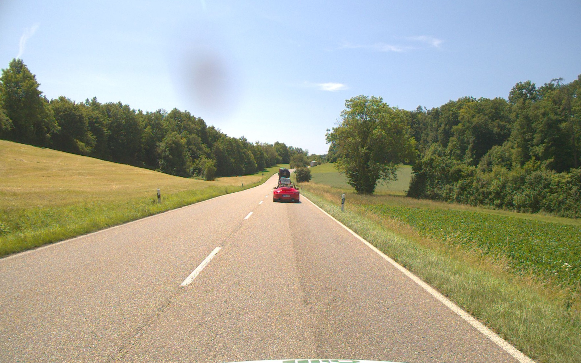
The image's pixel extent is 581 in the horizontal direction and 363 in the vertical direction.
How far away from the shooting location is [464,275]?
7.87 metres

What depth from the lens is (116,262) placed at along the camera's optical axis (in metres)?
8.84

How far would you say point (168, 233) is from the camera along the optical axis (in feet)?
44.2

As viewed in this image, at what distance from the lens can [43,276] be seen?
743 cm

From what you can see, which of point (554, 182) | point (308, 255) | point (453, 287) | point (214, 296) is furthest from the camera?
point (554, 182)

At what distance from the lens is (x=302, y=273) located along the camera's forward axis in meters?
8.19

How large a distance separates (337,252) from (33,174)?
27.3 m

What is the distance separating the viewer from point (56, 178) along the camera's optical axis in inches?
1255

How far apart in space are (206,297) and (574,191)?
76.6 m

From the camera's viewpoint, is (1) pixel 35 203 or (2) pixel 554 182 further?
(2) pixel 554 182

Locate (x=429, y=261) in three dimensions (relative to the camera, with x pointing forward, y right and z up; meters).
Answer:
(9.00, 2.47, -1.46)

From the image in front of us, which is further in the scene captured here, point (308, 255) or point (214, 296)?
point (308, 255)

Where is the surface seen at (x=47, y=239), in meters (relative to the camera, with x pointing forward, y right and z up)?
(10.89, -5.52, -1.30)

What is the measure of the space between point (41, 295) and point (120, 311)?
4.74 feet

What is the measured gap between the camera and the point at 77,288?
22.0 feet

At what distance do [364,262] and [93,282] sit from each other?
4.85m

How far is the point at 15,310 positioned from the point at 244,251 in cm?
538

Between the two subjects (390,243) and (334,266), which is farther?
(390,243)

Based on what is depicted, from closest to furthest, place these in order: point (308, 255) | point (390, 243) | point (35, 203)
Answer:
point (308, 255) → point (390, 243) → point (35, 203)

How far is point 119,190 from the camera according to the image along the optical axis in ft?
102

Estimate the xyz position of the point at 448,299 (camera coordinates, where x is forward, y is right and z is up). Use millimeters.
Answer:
(6543, 2044, -1539)

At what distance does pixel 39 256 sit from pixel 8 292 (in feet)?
10.2

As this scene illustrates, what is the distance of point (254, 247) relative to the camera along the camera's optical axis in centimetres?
1118
